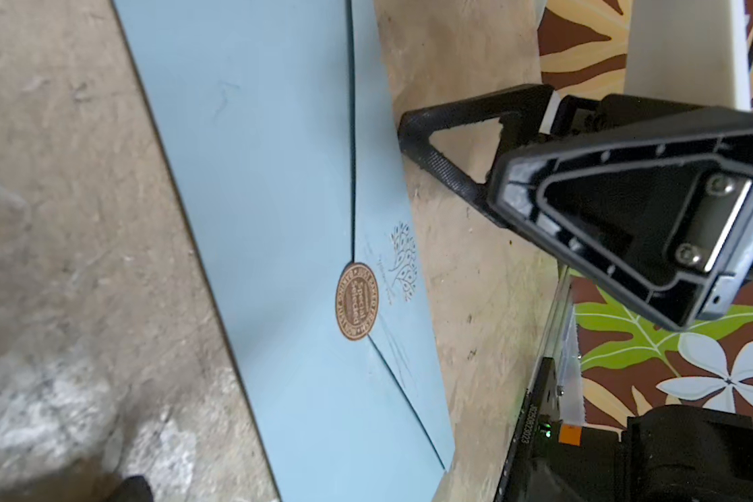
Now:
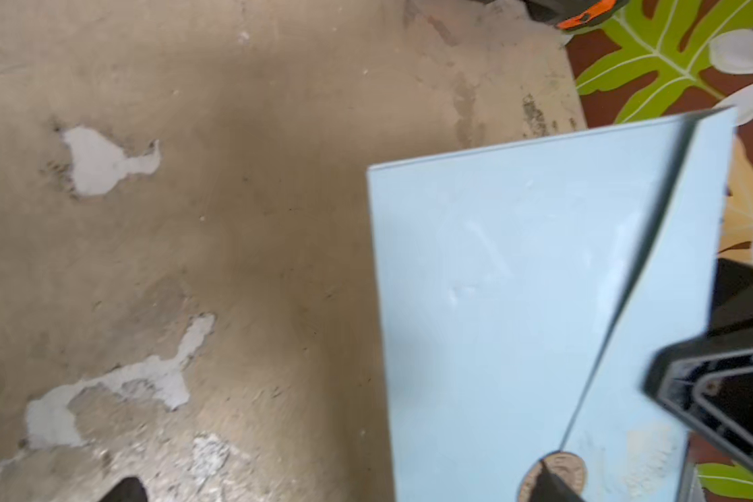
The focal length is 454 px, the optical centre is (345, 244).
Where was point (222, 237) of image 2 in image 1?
out of view
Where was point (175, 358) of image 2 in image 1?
out of view
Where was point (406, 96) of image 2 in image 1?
out of view
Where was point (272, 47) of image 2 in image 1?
out of view
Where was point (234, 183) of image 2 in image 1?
out of view
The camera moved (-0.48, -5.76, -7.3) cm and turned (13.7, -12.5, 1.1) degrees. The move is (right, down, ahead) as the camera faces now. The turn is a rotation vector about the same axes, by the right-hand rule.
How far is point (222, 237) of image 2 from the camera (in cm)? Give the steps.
Same point in image 1: out of view, so can't triangulate
Depth: about 17.2 cm
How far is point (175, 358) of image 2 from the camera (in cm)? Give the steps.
Same point in image 1: out of view, so can't triangulate
Depth: about 15.2 cm
